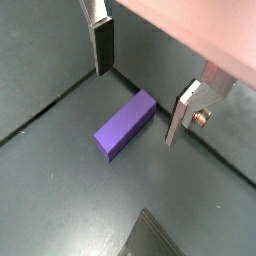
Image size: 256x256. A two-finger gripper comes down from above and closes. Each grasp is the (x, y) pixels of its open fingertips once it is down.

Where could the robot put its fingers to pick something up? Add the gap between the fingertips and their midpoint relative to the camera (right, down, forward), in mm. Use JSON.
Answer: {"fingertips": [[113, 108], [142, 147]], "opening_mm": 72, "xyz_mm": [3, -3, 244]}

